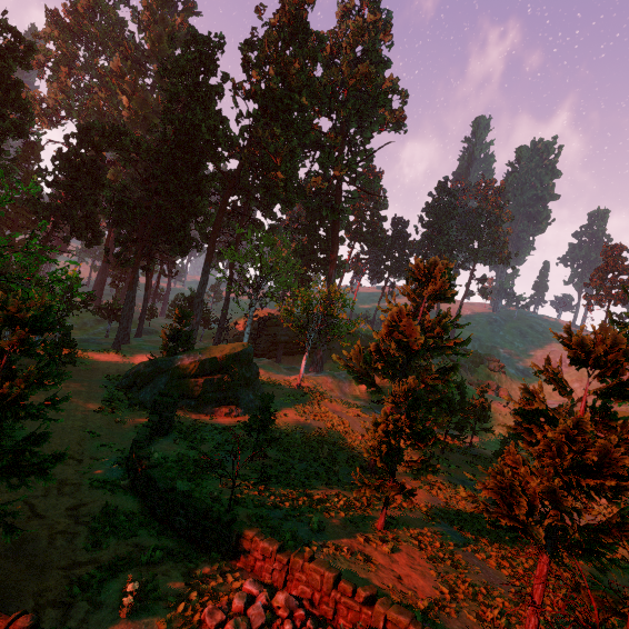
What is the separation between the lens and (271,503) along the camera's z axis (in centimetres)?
1440

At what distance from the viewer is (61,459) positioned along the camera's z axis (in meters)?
9.09

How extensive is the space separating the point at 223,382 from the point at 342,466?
1000 centimetres

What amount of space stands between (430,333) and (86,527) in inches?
665

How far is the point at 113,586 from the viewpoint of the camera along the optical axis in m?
8.39

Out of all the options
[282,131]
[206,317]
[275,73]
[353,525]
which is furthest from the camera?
[206,317]

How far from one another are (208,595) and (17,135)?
163 ft

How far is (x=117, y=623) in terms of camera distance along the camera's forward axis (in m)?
7.33

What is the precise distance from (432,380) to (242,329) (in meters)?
45.3

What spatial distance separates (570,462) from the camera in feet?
24.8

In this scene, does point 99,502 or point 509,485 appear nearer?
point 509,485

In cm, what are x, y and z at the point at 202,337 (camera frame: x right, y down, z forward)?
(-1953, 411, 6284)

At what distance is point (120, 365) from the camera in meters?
30.7

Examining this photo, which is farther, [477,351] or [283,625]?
[477,351]

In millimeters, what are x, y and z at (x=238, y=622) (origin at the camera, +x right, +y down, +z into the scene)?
(-1650, 6721, 7567)

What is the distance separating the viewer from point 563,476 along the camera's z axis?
7.51 meters

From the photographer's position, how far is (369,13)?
47.3 m

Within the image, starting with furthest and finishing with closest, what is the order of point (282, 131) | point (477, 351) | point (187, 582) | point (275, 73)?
point (477, 351)
point (282, 131)
point (275, 73)
point (187, 582)

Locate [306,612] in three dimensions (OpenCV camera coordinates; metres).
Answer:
(-0.20, 7.25, 8.40)

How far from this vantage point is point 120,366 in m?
30.4

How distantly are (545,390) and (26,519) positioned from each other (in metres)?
72.4

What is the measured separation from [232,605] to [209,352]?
18.0 m
